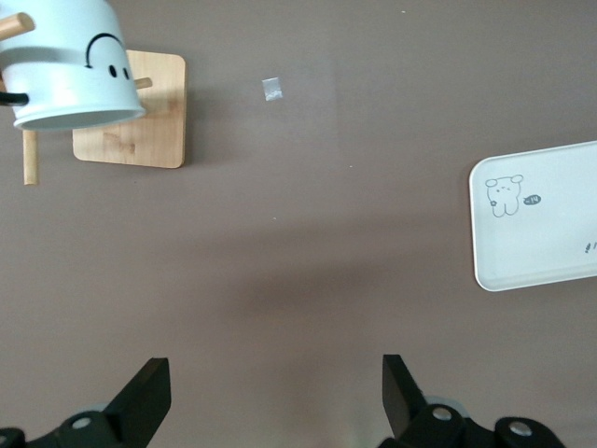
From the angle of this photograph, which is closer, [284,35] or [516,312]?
[284,35]

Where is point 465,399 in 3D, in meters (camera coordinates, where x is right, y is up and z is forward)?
(0.291, -0.303, 0.635)

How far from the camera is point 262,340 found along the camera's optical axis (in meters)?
0.605

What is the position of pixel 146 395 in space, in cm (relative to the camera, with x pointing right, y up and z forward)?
(-5.5, -6.0, 12.8)

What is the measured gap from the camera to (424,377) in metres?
0.624

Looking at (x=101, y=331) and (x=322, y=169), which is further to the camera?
(x=101, y=331)

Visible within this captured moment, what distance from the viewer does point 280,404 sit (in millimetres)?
630

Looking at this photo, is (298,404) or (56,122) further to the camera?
(298,404)

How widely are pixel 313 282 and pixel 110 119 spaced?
379 millimetres

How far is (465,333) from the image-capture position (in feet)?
2.002

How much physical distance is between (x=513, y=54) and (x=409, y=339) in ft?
1.538

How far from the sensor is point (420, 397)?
0.115 metres

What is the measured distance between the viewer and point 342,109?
0.536 m

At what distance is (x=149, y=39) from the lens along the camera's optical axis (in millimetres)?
512

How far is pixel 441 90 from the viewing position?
53.3cm

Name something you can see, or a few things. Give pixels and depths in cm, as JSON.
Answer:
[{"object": "cup", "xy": [71, 65], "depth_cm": 25.4}]

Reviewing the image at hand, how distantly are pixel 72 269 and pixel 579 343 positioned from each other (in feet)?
2.820

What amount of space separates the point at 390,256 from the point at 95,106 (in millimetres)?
453
